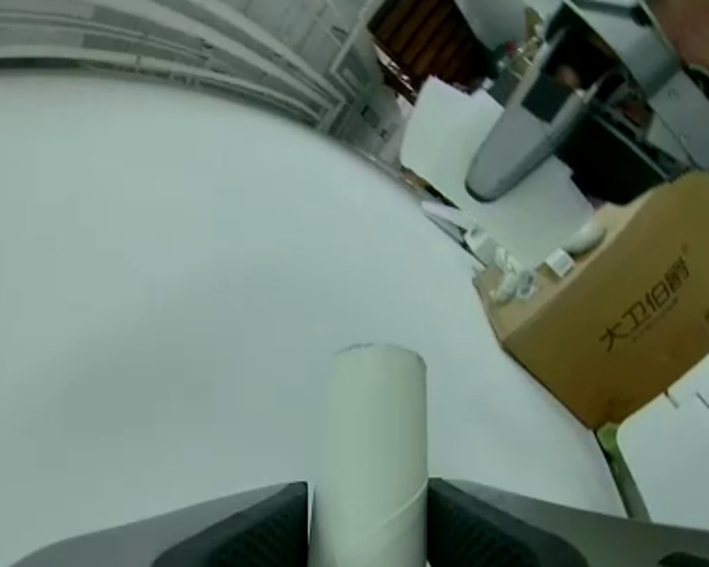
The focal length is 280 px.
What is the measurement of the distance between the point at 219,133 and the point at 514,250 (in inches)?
41.56

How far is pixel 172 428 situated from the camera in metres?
0.165

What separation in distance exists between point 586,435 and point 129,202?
1307 mm

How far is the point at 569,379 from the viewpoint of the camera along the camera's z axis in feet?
2.409

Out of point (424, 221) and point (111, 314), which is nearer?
point (111, 314)

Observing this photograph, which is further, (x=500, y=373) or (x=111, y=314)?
(x=500, y=373)

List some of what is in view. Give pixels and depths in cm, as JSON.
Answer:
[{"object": "bare cardboard tube", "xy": [374, 489], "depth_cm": 7.1}]

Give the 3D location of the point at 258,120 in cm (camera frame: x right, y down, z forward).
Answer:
(-56.4, -99.1, 160.5)

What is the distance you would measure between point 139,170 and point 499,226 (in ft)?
1.830

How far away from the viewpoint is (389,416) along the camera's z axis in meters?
0.086

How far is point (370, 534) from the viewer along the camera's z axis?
0.063 meters

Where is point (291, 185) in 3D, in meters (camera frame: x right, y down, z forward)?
(-0.182, -0.291, 0.831)

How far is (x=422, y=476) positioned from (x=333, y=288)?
1.318ft

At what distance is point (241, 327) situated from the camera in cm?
28.7

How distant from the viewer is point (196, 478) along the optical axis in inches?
5.75

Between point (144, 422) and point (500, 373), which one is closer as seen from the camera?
point (144, 422)

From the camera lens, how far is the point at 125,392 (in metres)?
0.164

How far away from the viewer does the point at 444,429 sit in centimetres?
34.0
